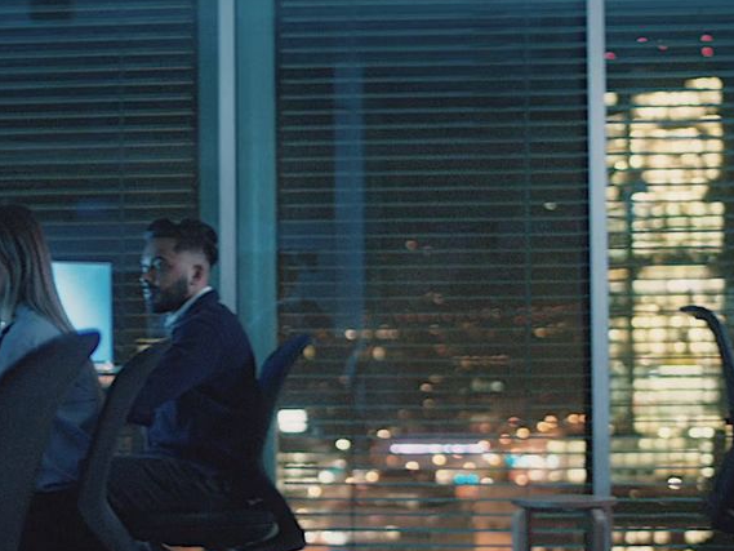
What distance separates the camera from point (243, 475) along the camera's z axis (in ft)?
12.9

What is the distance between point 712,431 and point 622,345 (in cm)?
43

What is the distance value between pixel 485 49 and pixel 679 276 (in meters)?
1.06

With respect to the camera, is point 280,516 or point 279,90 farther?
point 279,90

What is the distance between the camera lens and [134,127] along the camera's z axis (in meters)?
5.11

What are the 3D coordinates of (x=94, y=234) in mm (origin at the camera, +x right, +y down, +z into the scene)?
(-979, -149, 5086)

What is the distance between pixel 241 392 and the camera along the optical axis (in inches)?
154

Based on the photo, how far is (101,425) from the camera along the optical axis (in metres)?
2.97

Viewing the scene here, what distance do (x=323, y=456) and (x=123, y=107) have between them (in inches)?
56.8

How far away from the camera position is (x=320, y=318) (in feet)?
16.6

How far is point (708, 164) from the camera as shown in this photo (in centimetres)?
511

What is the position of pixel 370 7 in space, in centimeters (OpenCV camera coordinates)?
(1, -96, 515)

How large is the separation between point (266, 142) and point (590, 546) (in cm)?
180

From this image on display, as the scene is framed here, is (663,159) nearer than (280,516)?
No

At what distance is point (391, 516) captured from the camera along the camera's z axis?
5.06 meters

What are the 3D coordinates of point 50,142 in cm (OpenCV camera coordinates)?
(-115, -48, 512)

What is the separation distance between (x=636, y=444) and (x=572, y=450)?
22cm

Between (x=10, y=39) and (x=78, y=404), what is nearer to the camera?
(x=78, y=404)

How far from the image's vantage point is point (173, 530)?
3.79 metres

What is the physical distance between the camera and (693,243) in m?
5.11

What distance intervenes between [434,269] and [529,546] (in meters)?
1.03
